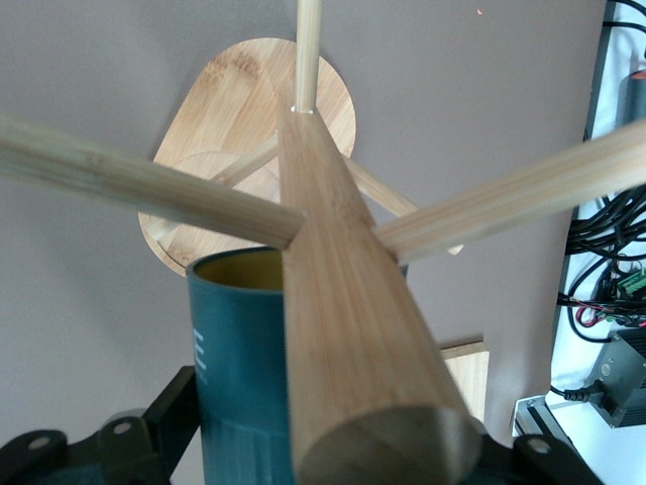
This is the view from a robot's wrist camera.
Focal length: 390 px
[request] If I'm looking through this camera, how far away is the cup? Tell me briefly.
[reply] The depth is 9.0 cm.
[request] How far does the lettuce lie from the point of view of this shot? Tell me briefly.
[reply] I'd need a view that shows the lettuce, and this one doesn't.
